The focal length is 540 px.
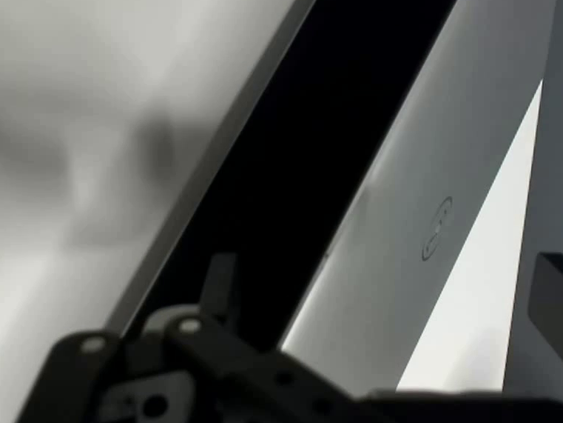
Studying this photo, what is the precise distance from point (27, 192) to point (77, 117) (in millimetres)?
27

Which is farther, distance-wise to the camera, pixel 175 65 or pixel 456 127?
pixel 456 127

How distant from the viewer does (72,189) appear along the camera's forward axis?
0.571ft

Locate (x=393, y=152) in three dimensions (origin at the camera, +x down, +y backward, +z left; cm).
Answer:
(-2.2, -20.2, -4.2)

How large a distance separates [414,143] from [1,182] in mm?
149

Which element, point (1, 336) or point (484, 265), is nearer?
point (1, 336)

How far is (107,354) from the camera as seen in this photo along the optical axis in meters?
0.104

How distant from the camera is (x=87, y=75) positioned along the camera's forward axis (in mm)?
167

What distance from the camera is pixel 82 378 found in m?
0.098

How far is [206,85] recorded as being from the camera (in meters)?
0.203

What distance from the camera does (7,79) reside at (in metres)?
0.150

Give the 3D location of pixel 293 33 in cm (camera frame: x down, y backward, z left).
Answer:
(-7.5, -22.9, -0.5)

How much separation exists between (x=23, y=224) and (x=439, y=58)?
162 millimetres

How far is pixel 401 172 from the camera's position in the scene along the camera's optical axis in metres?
0.216

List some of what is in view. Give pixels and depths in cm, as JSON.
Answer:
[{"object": "lid", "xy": [432, 170], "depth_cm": 25.0}]

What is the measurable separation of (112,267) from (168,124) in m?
0.055

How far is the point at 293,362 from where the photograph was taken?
0.315ft

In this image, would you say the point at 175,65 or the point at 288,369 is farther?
the point at 175,65
